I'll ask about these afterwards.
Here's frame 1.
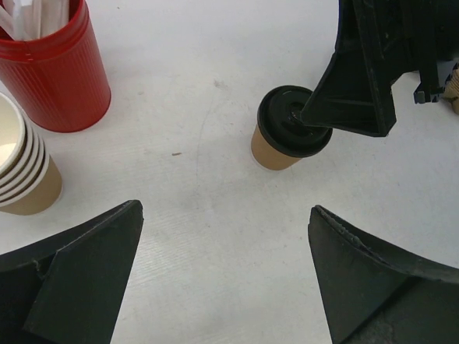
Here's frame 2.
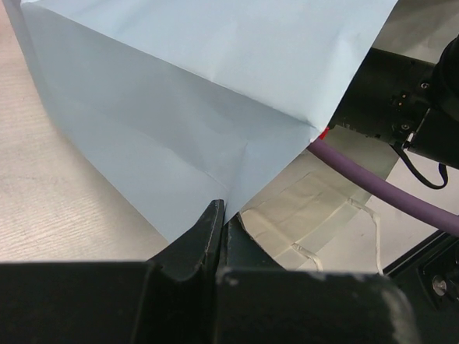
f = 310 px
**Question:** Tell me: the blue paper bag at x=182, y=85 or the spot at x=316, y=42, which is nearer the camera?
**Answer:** spot at x=316, y=42

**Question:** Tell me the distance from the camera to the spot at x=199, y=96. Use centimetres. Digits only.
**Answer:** 13.1

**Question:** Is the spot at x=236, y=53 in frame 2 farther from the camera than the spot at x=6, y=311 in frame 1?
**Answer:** Yes

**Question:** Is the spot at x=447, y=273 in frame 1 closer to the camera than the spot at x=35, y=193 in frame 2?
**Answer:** Yes

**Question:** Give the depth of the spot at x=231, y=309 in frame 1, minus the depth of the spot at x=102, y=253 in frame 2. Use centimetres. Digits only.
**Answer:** 4.7

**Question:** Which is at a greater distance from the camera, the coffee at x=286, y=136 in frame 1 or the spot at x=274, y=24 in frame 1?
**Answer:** spot at x=274, y=24 in frame 1

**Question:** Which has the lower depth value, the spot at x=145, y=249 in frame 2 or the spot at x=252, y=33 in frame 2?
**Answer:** spot at x=252, y=33 in frame 2

